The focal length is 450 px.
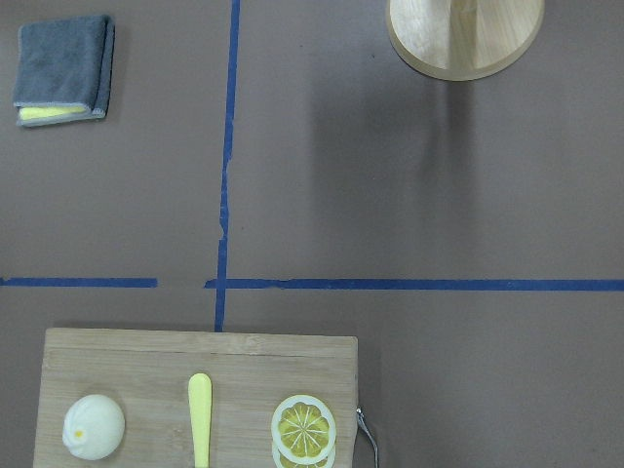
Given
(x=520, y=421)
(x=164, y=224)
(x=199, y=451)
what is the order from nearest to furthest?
(x=520, y=421)
(x=199, y=451)
(x=164, y=224)

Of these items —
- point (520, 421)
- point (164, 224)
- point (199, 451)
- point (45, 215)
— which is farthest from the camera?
point (45, 215)

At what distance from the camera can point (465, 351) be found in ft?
1.34

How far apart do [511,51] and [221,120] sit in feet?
0.98

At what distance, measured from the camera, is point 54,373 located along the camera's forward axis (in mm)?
468

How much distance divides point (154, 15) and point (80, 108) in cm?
14.0

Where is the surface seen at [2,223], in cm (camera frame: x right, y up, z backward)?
(-36.5, 1.0, -52.7)

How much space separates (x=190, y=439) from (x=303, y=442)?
11.2 centimetres

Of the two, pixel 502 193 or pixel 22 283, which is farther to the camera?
pixel 22 283

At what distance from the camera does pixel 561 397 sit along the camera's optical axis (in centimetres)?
38.8

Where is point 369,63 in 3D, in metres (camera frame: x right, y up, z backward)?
(0.058, 0.175, -0.466)

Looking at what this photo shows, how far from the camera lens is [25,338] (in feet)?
1.64

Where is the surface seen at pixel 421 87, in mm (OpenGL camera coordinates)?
(109, 146, -452)

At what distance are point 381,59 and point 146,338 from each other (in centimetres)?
37.1

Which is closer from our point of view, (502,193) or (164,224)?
(502,193)

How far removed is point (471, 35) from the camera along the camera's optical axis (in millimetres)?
437

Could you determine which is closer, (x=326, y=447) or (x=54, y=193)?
(x=326, y=447)

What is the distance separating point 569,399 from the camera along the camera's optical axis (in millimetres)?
386

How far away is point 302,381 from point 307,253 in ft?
0.40

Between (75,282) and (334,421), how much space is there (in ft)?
1.04

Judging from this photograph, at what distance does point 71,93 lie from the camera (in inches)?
20.11

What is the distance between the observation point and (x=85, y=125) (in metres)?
0.52

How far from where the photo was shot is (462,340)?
1.345ft
